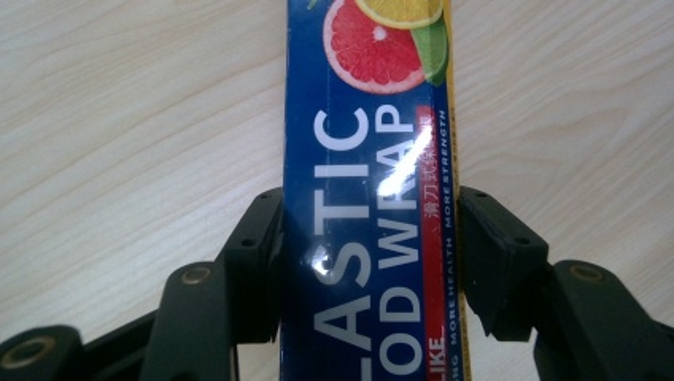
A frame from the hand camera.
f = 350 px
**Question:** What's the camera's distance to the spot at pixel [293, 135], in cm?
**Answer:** 9.5 cm.

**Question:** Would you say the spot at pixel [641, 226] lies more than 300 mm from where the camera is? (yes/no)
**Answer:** no

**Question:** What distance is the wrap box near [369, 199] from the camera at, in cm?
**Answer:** It's roughly 9.0 cm from the lens.

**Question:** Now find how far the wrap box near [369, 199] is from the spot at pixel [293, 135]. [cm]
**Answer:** roughly 2.7 cm

